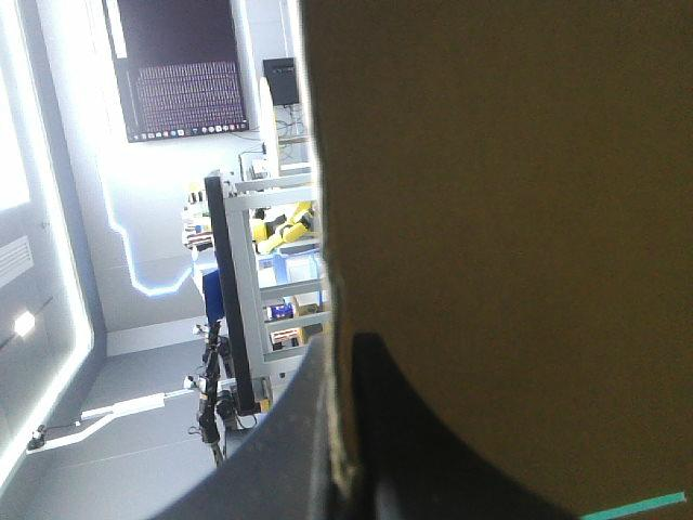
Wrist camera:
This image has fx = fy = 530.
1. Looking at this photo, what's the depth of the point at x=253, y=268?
1607 millimeters
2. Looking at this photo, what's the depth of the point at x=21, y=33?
3739 millimeters
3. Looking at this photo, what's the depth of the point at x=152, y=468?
3384 millimeters
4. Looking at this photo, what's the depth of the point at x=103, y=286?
4511 millimeters
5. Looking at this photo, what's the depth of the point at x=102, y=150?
4278 millimeters
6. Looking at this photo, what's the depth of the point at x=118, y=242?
4458 millimeters
